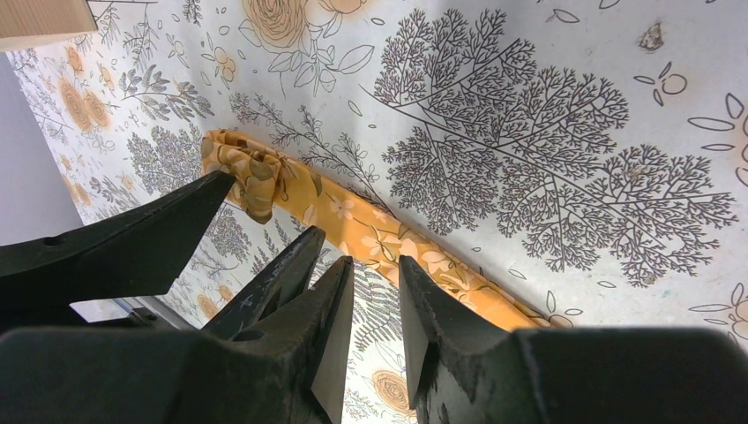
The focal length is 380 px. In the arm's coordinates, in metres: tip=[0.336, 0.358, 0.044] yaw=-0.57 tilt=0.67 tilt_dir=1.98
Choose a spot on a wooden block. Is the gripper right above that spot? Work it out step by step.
Wooden block: pixel (40, 22)
Where the gripper would land: (421, 221)
Gap right in the picture ≈ -0.250 m
Gap up in the picture ≈ 0.079 m
Picture right, in the arm's axes = (cos(yaw), sin(yaw)) = (cos(-0.57), sin(-0.57)) = (0.842, -0.540)
Picture up, in the arm's axes = (-sin(yaw), cos(yaw)) = (0.540, 0.842)
Move = gap right × picture right + gap up × picture up = -0.250 × (0.842, -0.540) + 0.079 × (0.540, 0.842) = (-0.168, 0.202) m
Target = tip + move = (0.336, 0.358) + (-0.168, 0.202) = (0.168, 0.560) m
Length of the move = √((-0.168)² + 0.202²) = 0.263 m
Lined up (within 0.02 m)? 0.263 ≥ 0.02, so no
